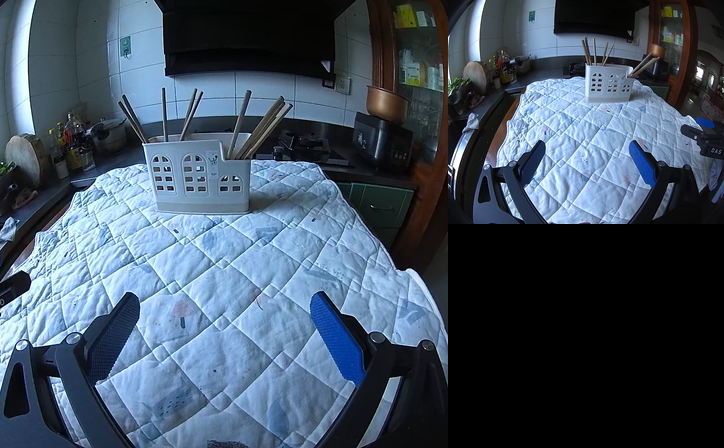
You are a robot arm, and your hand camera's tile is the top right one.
In this picture, how far from the camera is the white quilted cloth located at (586, 131)? No need to be exact. Use a full sentence.
The white quilted cloth located at (586, 131) appears at a camera distance of 288 millimetres.
How much distance lies between the white quilted cloth located at (586, 131) and the white utensil holder located at (608, 85), point to point? No need to be exact. Use a full sentence.
The white quilted cloth located at (586, 131) and the white utensil holder located at (608, 85) sit about 192 millimetres from each other.
I'd like the distance from the camera to the white utensil holder located at (608, 85). No need to be exact. Use a full sentence.
Measured from the camera, the white utensil holder located at (608, 85) is 378 millimetres away.
Does the spot at (633, 66) or the spot at (548, 28) sit farther from the camera? Use a full sentence.
From the camera's viewpoint, the farther of the spot at (633, 66) and the spot at (548, 28) is the spot at (633, 66).
Say the depth of the spot at (560, 121). No need to be exact. Use a full sentence.
The spot at (560, 121) lies at roughly 316 millimetres from the camera.
